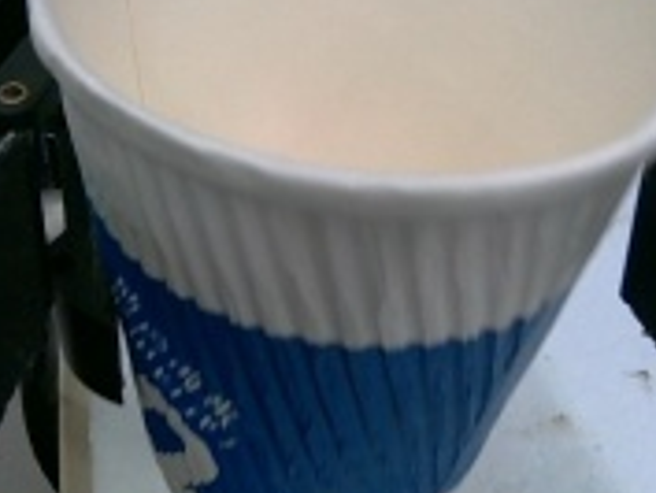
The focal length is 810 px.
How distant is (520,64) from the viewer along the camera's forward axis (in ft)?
0.396

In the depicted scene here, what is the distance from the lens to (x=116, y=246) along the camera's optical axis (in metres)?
0.091

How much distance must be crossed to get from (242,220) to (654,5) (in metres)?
0.062

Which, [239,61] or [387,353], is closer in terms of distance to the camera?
[387,353]

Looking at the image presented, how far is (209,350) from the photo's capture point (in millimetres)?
91

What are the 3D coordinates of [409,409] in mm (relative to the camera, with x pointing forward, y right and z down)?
(94, 9, 19)

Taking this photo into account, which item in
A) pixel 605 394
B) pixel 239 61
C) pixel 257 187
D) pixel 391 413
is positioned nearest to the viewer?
pixel 257 187

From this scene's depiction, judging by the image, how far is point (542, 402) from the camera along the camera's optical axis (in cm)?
38.1

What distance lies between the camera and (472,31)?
0.124 meters

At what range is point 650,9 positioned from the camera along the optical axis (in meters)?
0.101

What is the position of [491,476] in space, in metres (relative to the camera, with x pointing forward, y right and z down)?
(0.350, 0.068, 0.097)

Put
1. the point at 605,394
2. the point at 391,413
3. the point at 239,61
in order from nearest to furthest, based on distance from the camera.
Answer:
1. the point at 391,413
2. the point at 239,61
3. the point at 605,394

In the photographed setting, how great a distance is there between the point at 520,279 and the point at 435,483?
0.048 metres

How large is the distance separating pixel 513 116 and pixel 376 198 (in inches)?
2.44

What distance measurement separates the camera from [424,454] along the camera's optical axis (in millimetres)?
105

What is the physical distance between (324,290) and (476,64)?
6.3 cm

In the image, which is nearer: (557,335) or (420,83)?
(420,83)

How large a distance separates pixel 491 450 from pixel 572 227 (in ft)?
0.979

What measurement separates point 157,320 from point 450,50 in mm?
65

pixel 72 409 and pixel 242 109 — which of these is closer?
pixel 242 109

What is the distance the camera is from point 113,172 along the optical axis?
0.260 feet

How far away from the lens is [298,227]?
0.072 metres

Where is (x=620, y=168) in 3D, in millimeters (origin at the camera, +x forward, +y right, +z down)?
(77, 27, -7)
